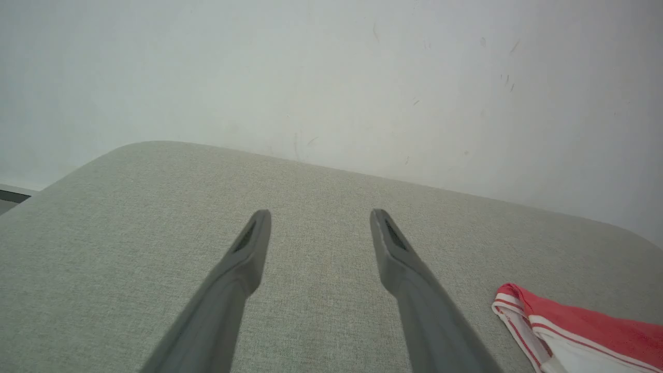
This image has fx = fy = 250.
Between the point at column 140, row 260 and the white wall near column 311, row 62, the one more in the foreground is the point at column 140, row 260.
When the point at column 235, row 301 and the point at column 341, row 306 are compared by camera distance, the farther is the point at column 341, row 306.
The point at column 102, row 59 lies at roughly 0.53 m from the camera.
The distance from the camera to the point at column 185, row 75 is 0.54 m.
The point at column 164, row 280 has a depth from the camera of 0.21 m.
